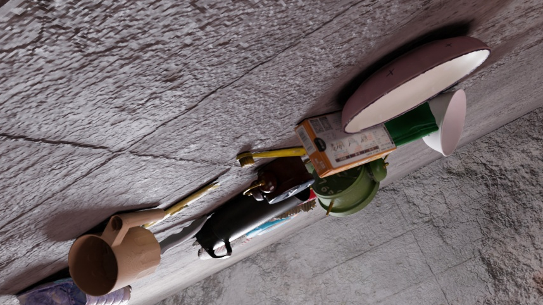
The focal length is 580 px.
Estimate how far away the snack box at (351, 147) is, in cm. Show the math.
Edges: (305, 151), (383, 124)
Real span parallel to the image plane: about 11.1 cm
Span in the image = sqrt((383 - 305)^2 + (151 - 124)^2) = 83 px
Distance from the camera = focal length * real span / span in the image = 580 * 11.1 / 83 = 77.6 cm
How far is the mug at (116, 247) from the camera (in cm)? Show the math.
Edges: (67, 262), (165, 213)
Real span parallel to the image plane: about 15.0 cm
Span in the image = sqrt((165 - 67)^2 + (262 - 213)^2) = 110 px
Distance from the camera = focal length * real span / span in the image = 580 * 15.0 / 110 = 79.1 cm
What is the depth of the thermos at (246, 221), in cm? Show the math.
Edges: (207, 257), (308, 188)
Real span parallel to the image plane: about 22.5 cm
Span in the image = sqrt((308 - 207)^2 + (257 - 188)^2) = 122 px
Distance from the camera = focal length * real span / span in the image = 580 * 22.5 / 122 = 107.0 cm
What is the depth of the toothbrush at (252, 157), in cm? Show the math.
Edges: (238, 161), (303, 147)
Real span parallel to the image plane: about 9.5 cm
Span in the image = sqrt((303 - 238)^2 + (161 - 147)^2) = 66 px
Distance from the camera = focal length * real span / span in the image = 580 * 9.5 / 66 = 83.5 cm
